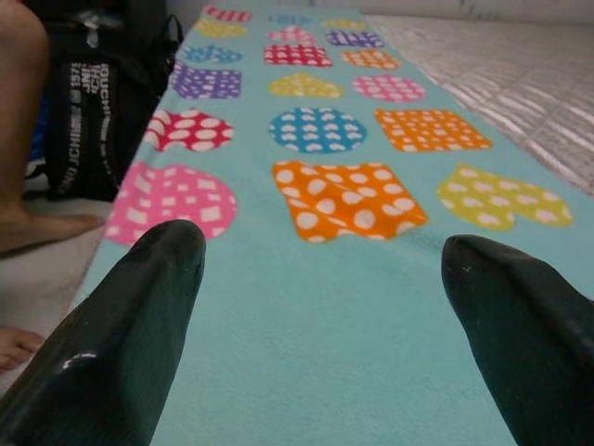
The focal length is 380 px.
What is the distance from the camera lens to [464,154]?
47.6cm

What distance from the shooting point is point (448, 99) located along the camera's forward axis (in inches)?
25.31

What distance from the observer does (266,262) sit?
0.299 metres

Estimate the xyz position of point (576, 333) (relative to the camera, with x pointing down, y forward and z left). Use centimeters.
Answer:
(1.8, 5.9, -4.4)

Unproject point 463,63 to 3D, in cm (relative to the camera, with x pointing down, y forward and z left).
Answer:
(-35.5, 84.1, -37.6)

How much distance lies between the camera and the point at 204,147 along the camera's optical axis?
45.1 centimetres

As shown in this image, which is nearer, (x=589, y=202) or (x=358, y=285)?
(x=358, y=285)

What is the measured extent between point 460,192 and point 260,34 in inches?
27.72

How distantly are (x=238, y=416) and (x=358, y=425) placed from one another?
66 mm

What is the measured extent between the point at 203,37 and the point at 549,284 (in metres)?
0.907

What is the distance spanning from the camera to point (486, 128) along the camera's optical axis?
1.787 feet

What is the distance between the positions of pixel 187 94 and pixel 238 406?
50.2cm

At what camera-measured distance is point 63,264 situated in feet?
2.819

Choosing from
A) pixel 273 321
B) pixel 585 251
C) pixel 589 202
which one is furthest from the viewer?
pixel 589 202

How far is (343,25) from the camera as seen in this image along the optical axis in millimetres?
1051

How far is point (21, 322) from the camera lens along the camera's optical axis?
0.760 metres

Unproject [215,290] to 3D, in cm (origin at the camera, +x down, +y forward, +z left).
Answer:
(5.1, 27.3, 6.0)

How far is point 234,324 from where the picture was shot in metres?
0.250

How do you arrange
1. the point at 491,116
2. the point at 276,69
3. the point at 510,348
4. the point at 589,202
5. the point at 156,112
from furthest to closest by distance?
the point at 276,69 → the point at 491,116 → the point at 156,112 → the point at 589,202 → the point at 510,348

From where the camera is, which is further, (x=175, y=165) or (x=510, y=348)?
(x=175, y=165)

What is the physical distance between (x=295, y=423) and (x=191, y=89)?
1.775ft

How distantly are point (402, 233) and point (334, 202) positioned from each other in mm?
74

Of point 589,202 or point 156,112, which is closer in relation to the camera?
point 589,202
